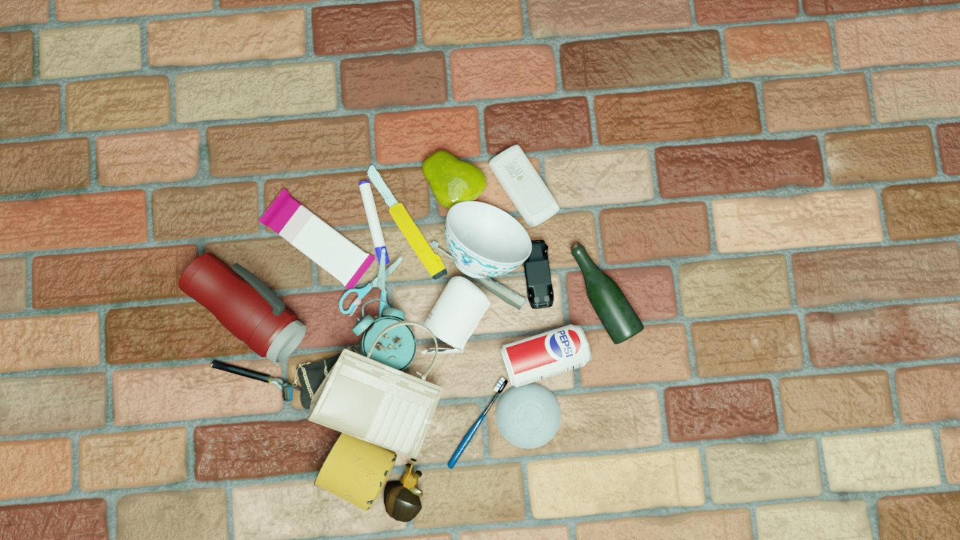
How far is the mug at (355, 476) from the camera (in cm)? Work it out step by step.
Opposite edges: (371, 443), (341, 498)
Actual size across the line of sight ≈ 9.7 cm
Apparent size = √((371 - 341)² + (498 - 443)²) = 63 px
Focal length ≈ 690 px
Depth = focal length · actual size / apparent size = 690 · 9.7 / 63 = 106.2 cm
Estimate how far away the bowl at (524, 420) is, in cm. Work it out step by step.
Opposite edges: (495, 416), (561, 416)
Actual size across the line of sight ≈ 10.5 cm
Apparent size = 561 - 495 = 66 px
Depth = focal length · actual size / apparent size = 690 · 10.5 / 66 = 109.8 cm
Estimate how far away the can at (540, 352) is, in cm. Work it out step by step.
Opposite edges: (505, 367), (588, 341)
Actual size across the line of sight ≈ 13.8 cm
Apparent size = √((588 - 505)² + (367 - 341)²) = 87 px
Depth = focal length · actual size / apparent size = 690 · 13.8 / 87 = 109.4 cm
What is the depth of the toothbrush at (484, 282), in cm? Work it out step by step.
Opposite edges: (430, 246), (524, 305)
Actual size across the line of sight ≈ 18.3 cm
Apparent size = √((524 - 430)² + (305 - 246)²) = 111 px
Depth = focal length · actual size / apparent size = 690 · 18.3 / 111 = 113.8 cm
